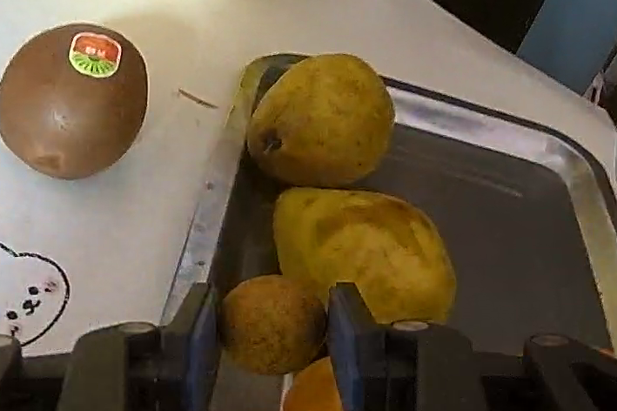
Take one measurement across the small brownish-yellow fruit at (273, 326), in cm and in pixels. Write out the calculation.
True size ~ 2.2 cm
Endpoints: (273, 274), (273, 375)
Size in pixels = 375 - 274 = 101 px
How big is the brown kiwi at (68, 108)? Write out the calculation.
True size ~ 5.7 cm
Endpoints: (37, 171), (108, 28)
Size in pixels = sqrt((108 - 37)**2 + (171 - 28)**2) = 160 px
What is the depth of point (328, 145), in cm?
24.5
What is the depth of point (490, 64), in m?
0.461
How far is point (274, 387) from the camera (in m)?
0.193
